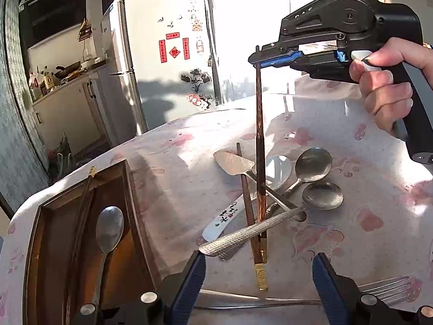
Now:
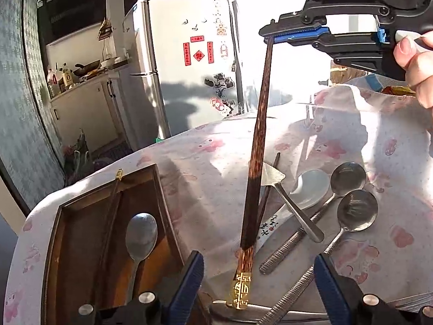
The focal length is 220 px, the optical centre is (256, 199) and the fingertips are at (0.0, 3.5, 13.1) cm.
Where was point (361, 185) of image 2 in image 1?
[326, 170]
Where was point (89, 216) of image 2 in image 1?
[65, 214]
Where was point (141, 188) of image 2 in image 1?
[113, 185]
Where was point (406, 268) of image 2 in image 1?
[374, 253]
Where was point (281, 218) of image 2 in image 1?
[241, 204]
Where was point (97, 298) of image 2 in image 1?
[71, 291]
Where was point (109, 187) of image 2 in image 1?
[83, 184]
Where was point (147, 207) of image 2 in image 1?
[116, 201]
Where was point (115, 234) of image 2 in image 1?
[87, 229]
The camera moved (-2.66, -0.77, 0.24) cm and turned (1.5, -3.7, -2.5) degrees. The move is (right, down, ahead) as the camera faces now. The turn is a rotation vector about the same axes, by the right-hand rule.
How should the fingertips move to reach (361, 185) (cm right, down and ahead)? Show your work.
Match in image 1: (326, 170)
Lens distortion: too large to triangulate
Estimated depth ≈ 25.2 cm
Right of the camera ≈ 13.1 cm
Down from the camera ≈ -1.7 cm
Offset = (right, down, depth) - fingertips = (13.1, -1.7, 25.2) - (0.0, 3.5, 13.1) = (13.1, -5.2, 12.1) cm
Would the fingertips close on that exact spot? no
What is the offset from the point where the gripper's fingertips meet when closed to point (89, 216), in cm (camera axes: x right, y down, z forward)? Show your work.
Match in image 1: (65, 214)
Lens distortion: too large to triangulate
Estimated depth ≈ 23.3 cm
Right of the camera ≈ -22.6 cm
Down from the camera ≈ 2.3 cm
Offset = (right, down, depth) - fingertips = (-22.6, 2.3, 23.3) - (0.0, 3.5, 13.1) = (-22.6, -1.2, 10.2) cm
Would the fingertips close on that exact spot? no
